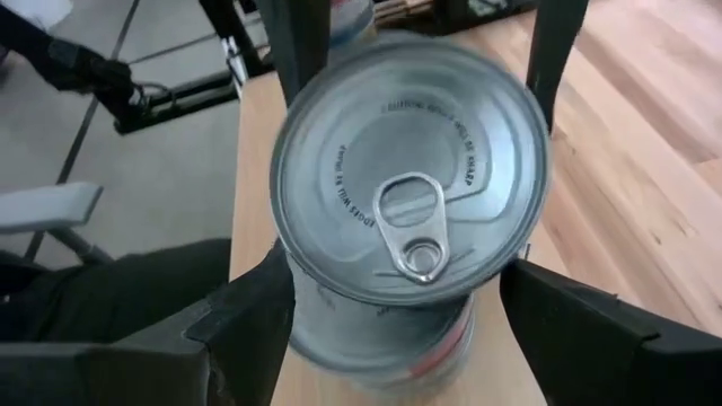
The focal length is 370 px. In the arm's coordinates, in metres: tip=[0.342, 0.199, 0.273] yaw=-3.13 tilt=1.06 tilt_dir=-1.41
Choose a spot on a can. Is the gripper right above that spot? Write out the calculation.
Can: at (410, 164)
Going straight down, the gripper lands at: (401, 267)
Gap right in the image ≈ 0.008 m
Gap up in the image ≈ 0.019 m
Image right, in the arm's axes = (cos(yaw), sin(yaw)) = (cos(-3.13), sin(-3.13)) = (-1.000, -0.012)
Image up, in the arm's axes = (-sin(yaw), cos(yaw)) = (0.012, -1.000)
Move = gap right × image right + gap up × image up = 0.008 × (-1.000, -0.012) + 0.019 × (0.012, -1.000) = (-0.008, -0.019) m
Goal = tip + move = (0.342, 0.199) + (-0.008, -0.019) = (0.334, 0.180) m
Length of the move = √((-0.008)² + (-0.019)²) = 0.021 m
Lined up (within 0.02 m)? 0.021 ≥ 0.02, so no
